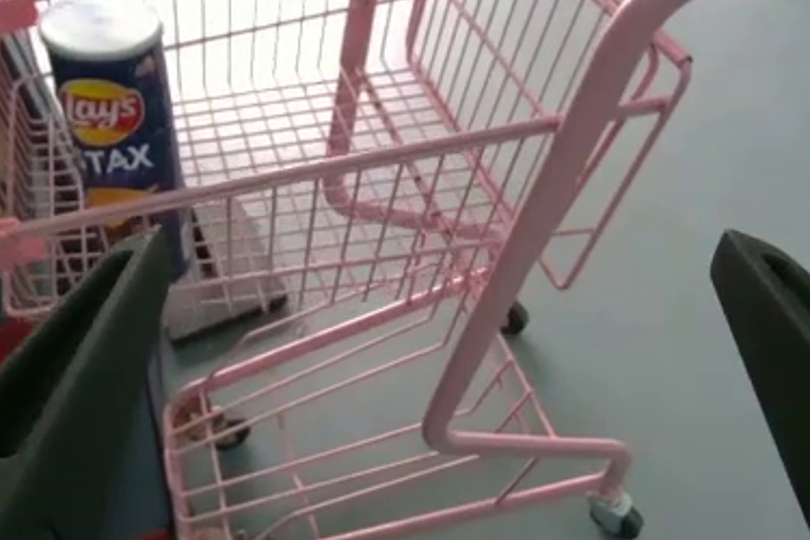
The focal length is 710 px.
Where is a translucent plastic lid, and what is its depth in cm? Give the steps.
Location: (100, 27)
Endpoints: (39, 25), (160, 25)
Size in pixels = 160 - 39 = 121 px
Actual size ≈ 6.5 cm
Depth = focal length × actual size / size in pixels = 710 × 6.5 / 121 = 38.1 cm
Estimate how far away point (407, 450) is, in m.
1.129
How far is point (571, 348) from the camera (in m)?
1.252
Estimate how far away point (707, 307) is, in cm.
130.1
